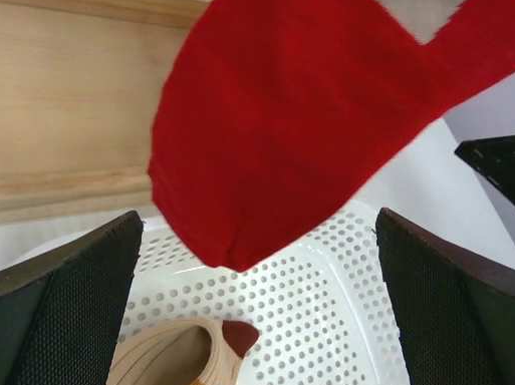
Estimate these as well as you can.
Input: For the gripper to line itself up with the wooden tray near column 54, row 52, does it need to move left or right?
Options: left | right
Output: left
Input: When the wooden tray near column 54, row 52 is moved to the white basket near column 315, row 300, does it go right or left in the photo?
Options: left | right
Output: right
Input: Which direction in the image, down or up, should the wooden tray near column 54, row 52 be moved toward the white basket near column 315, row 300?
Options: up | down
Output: down
